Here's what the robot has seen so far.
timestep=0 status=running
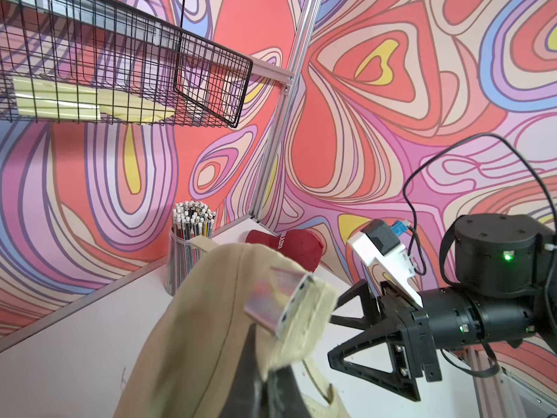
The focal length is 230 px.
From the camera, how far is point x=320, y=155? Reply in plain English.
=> From the viewpoint of this photo, point x=320, y=155 is 0.734 metres away.
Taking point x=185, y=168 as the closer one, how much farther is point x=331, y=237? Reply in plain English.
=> From the camera, point x=331, y=237 is more distant than point x=185, y=168 by 0.246 metres.
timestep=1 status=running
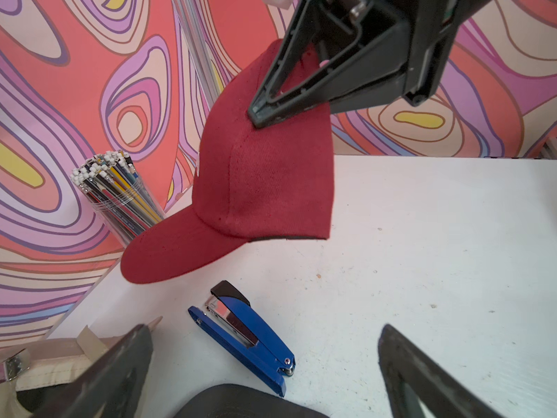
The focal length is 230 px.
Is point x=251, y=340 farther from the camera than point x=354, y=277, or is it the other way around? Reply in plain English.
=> Of point x=251, y=340 and point x=354, y=277, the more remote from the camera is point x=354, y=277.
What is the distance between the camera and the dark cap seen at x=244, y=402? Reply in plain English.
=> From the look of it, the dark cap seen at x=244, y=402 is 0.241 metres from the camera.
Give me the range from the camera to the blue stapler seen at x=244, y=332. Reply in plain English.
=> In this image, the depth of the blue stapler seen at x=244, y=332 is roughly 0.282 metres.
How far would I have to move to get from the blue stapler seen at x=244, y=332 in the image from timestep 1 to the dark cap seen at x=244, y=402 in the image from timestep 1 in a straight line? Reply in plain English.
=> The dark cap seen at x=244, y=402 in the image from timestep 1 lies at a distance from the blue stapler seen at x=244, y=332 in the image from timestep 1 of about 0.062 metres.
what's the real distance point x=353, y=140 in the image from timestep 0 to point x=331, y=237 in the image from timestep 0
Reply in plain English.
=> The straight-line distance between point x=353, y=140 in the image from timestep 0 and point x=331, y=237 in the image from timestep 0 is 0.293 metres.
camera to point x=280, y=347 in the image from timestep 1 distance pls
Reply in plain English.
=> The camera is separated from point x=280, y=347 in the image from timestep 1 by 0.262 metres.
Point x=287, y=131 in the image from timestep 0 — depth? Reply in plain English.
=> The camera sees point x=287, y=131 in the image from timestep 0 at a depth of 0.770 metres.
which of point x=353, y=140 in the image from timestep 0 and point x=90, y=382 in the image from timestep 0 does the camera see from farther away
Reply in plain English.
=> Of point x=353, y=140 in the image from timestep 0 and point x=90, y=382 in the image from timestep 0, the more remote from the camera is point x=353, y=140 in the image from timestep 0.
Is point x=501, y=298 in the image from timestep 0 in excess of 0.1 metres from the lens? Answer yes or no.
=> yes
